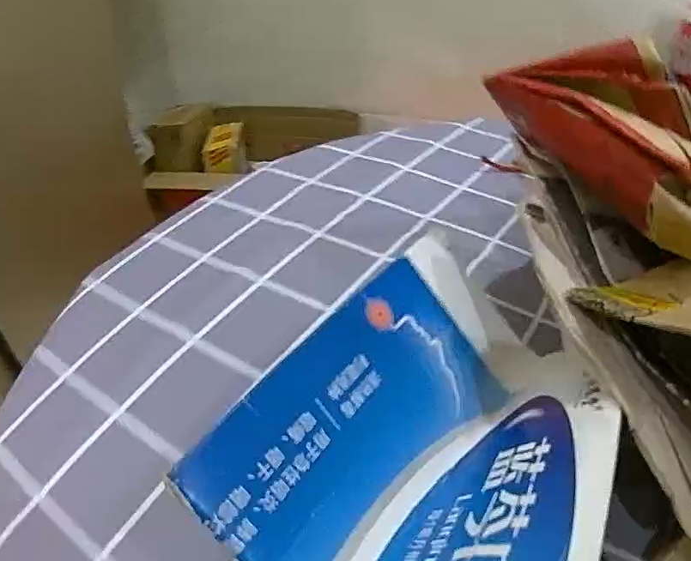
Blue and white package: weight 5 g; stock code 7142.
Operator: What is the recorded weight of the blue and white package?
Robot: 5 g
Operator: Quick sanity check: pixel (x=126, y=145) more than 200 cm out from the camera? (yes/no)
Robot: no
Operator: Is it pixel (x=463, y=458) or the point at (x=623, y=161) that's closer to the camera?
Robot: pixel (x=463, y=458)
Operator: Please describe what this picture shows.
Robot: The picture shows a blue and white package with Chinese text on a grey checked covering, with crumpled red and brown packaging at the right and cardboard boxes near a pale wall behind.
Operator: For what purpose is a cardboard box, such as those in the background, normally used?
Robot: A cardboard box is normally used for storing or transporting goods.
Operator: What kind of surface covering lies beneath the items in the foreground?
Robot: The items rest on a grey covering with a grid of white lines.
